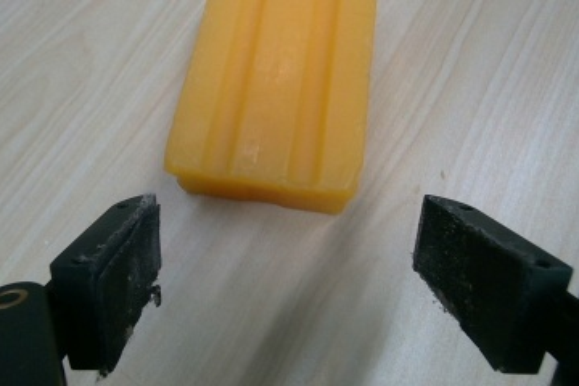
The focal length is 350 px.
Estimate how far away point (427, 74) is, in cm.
16.5
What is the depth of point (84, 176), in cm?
16.0
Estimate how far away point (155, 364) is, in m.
0.13
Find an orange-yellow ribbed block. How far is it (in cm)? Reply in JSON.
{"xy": [266, 142], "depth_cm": 12.5}
